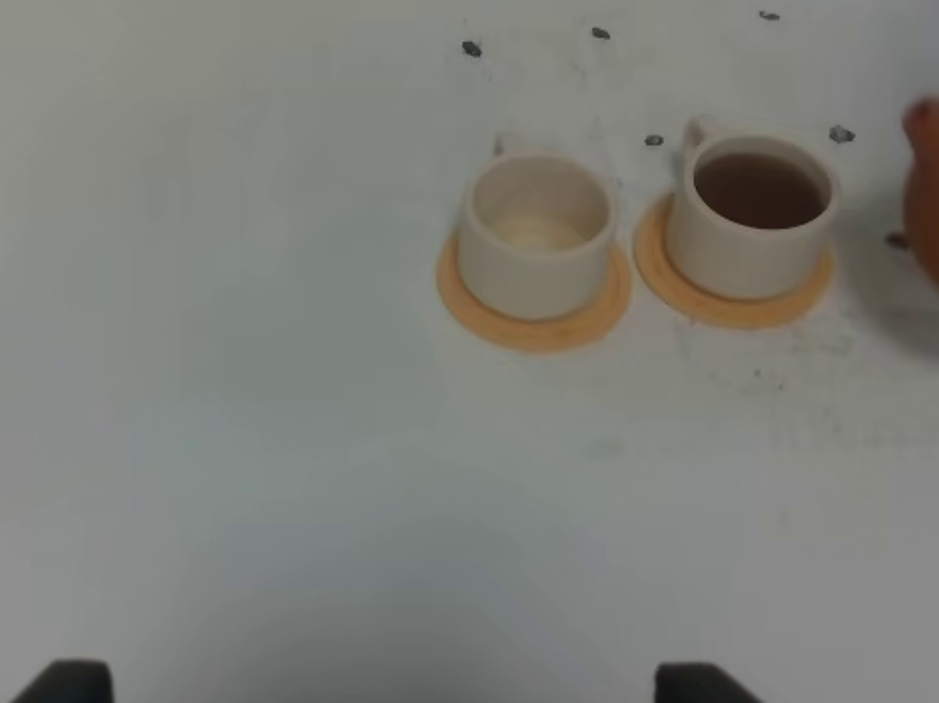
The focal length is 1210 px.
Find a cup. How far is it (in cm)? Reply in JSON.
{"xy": [758, 202], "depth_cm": 45.3}
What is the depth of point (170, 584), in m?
0.383
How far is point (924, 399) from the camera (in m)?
0.426
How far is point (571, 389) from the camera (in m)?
0.430
